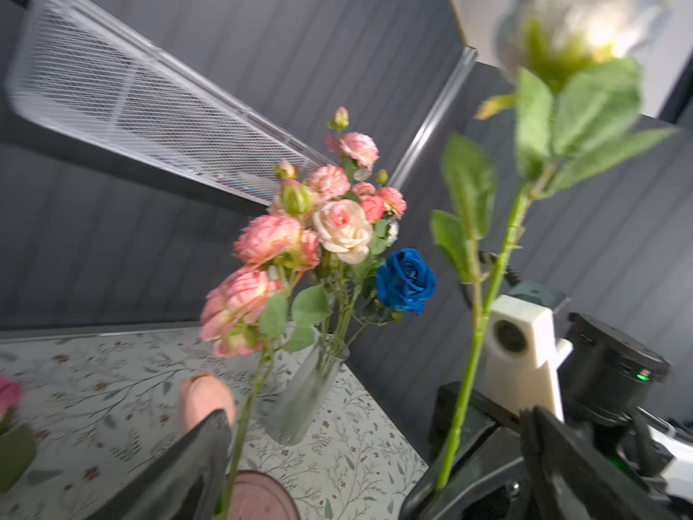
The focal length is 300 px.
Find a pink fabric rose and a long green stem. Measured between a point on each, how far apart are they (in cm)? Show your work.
Pink fabric rose: at (271, 233), depth ≈ 26.7 cm
Long green stem: at (458, 416), depth ≈ 16.8 cm
Offset across the image ≈ 17.3 cm
Depth offset = 26.7 − 16.8 = 9.9 cm
Distance = √(offset across the image² + depth offset²) = √(17.3² + 9.9²) = 19.9 cm
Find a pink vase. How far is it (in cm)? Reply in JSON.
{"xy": [262, 500], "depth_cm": 27.6}
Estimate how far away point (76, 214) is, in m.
0.466
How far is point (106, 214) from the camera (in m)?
0.493
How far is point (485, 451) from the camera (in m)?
0.168
